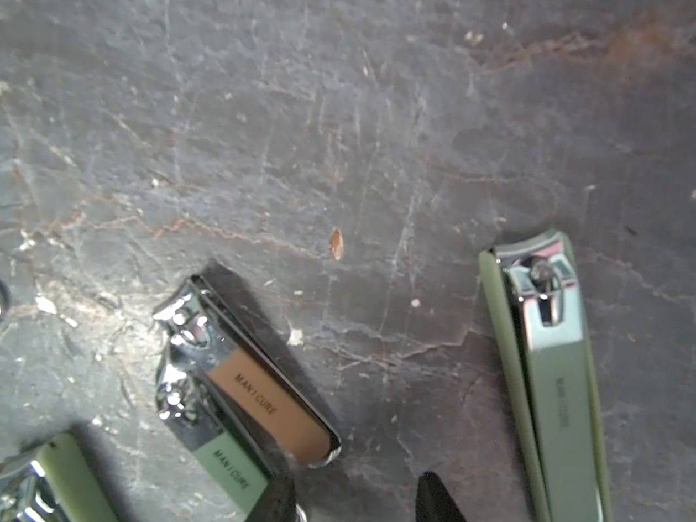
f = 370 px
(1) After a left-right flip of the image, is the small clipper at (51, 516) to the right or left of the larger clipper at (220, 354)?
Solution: right
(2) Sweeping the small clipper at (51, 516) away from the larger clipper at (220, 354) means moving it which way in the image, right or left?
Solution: left
